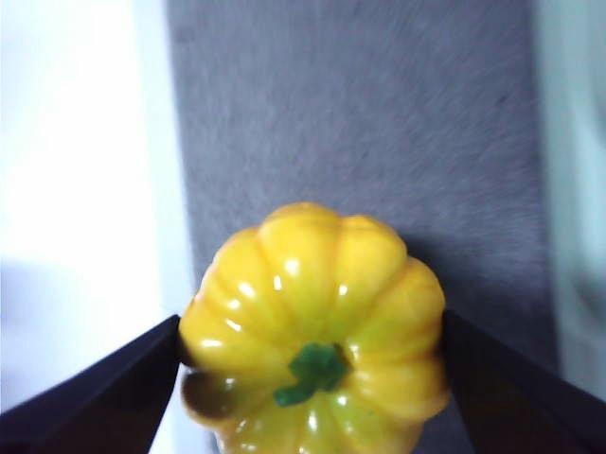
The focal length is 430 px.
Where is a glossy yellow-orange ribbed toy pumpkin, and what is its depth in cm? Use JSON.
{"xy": [317, 363], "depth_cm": 10.6}
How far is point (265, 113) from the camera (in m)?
0.193
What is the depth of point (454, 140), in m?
0.184
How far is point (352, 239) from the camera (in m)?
0.115
